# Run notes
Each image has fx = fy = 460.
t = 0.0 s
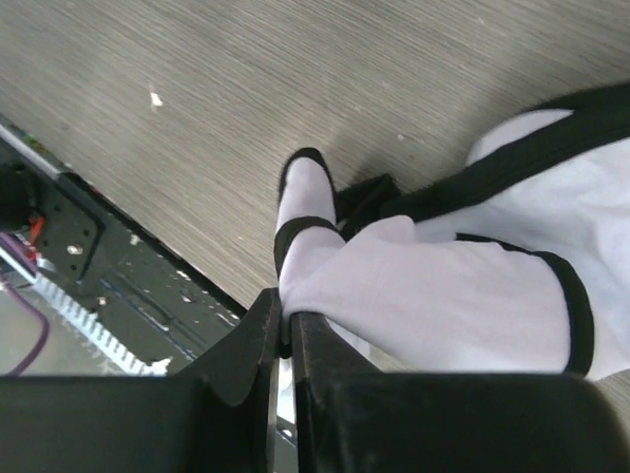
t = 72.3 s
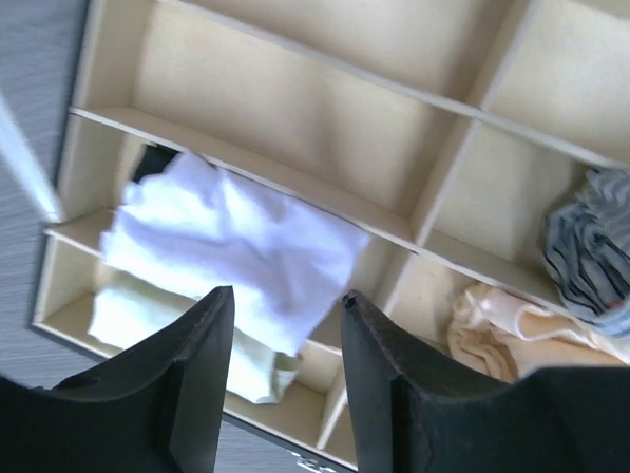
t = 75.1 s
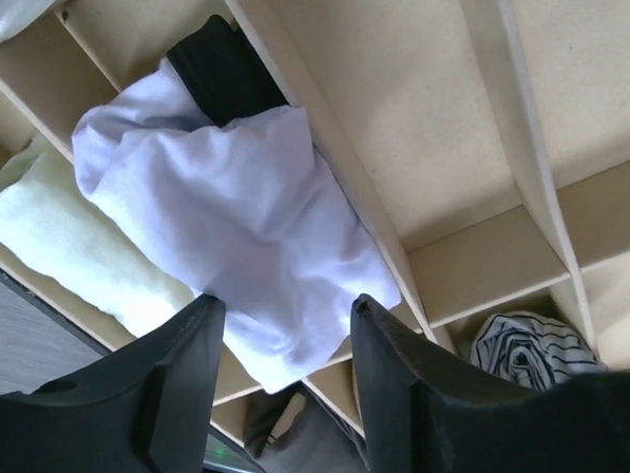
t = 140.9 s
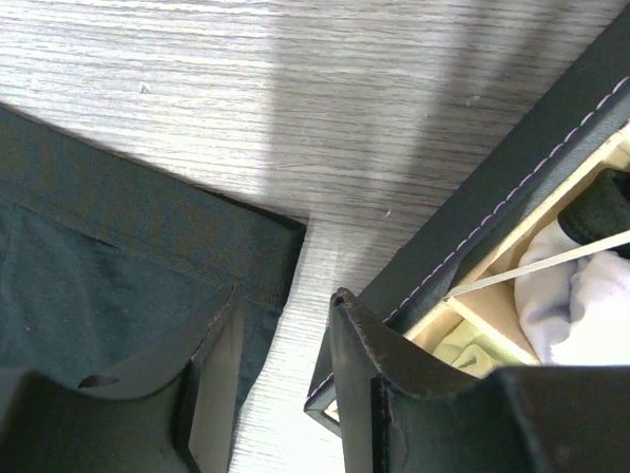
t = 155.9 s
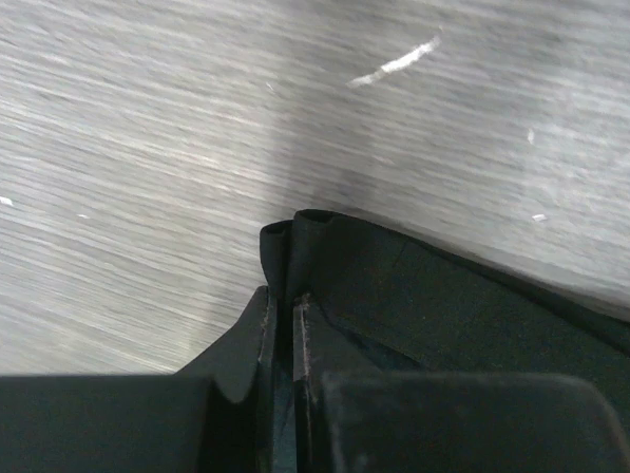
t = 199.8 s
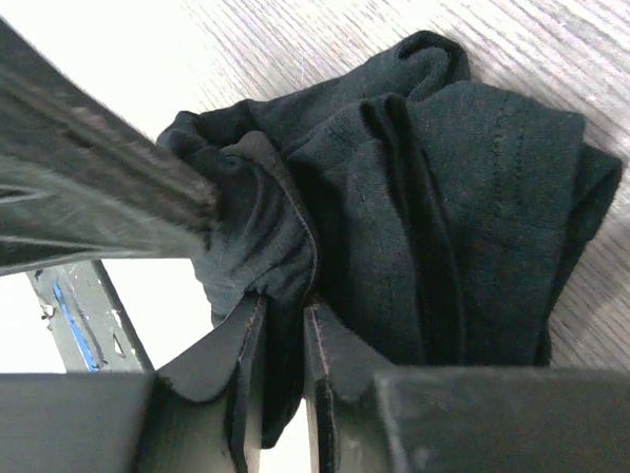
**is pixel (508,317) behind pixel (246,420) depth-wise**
yes

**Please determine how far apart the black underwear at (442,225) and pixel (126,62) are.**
19.7 centimetres

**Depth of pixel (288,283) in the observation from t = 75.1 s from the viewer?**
14.4 centimetres

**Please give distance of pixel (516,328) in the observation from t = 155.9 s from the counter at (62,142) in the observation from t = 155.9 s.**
17.0 centimetres

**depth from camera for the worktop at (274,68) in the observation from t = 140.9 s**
16.0 centimetres

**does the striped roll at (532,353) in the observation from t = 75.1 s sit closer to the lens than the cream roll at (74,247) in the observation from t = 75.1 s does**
no

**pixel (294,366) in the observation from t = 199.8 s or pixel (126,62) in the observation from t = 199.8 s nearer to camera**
pixel (294,366) in the observation from t = 199.8 s

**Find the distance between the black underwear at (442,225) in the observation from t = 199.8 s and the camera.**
10.3 centimetres

